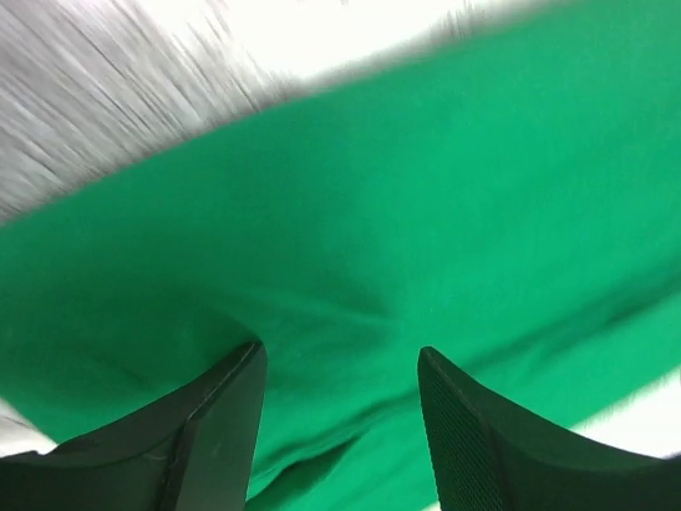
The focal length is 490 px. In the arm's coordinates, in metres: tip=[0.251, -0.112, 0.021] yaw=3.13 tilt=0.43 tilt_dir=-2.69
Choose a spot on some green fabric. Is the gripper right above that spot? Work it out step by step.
Green fabric: pixel (521, 202)
Where the gripper would land: (330, 341)
Error right in the image ~ 0.060 m
Error up in the image ~ 0.038 m
Image right, in the arm's axes = (cos(yaw), sin(yaw)) = (cos(3.13), sin(3.13)) = (-1.000, 0.012)
Image up, in the arm's axes = (-sin(yaw), cos(yaw)) = (-0.012, -1.000)
Move = error right * image right + error up * image up = 0.060 * (-1.000, 0.012) + 0.038 * (-0.012, -1.000) = (-0.060, -0.037) m
Goal = tip + move = (0.251, -0.112) + (-0.060, -0.037) = (0.191, -0.149) m
Distance to move = sqrt((-0.060)**2 + (-0.037)**2) = 0.070 m
Lined up (within 0.02 m)? 0.070 >= 0.02, so no
